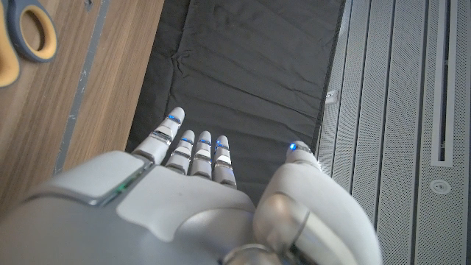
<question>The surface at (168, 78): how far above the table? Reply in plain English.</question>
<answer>It's 5.1 centimetres up.</answer>
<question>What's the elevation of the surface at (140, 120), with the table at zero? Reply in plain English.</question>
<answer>It's 0.0 centimetres up.</answer>
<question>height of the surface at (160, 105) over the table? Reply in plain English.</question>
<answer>Its height is 4.9 centimetres.</answer>
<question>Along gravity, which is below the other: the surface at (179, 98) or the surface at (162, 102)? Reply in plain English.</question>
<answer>The surface at (162, 102) is lower.</answer>
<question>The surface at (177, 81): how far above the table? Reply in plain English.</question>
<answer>Its height is 8.4 centimetres.</answer>
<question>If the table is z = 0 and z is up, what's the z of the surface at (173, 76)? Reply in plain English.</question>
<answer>Its height is 6.7 centimetres.</answer>
